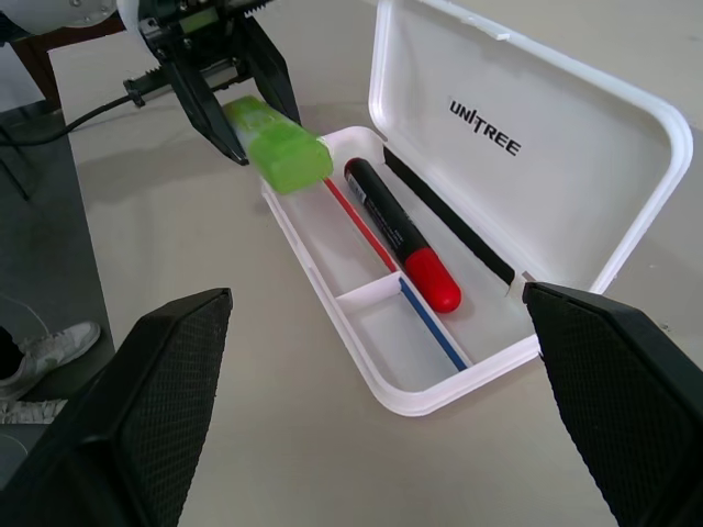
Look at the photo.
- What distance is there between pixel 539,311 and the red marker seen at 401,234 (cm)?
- Best guess: 14.2 centimeters.
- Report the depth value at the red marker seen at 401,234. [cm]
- The depth is 23.5 centimeters.
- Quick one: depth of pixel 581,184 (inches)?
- That's 6.8 inches.
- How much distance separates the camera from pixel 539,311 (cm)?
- 9.7 centimeters or so.
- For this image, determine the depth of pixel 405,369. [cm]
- The camera is 20.1 centimeters from pixel 405,369.
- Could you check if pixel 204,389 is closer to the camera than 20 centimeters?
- Yes.
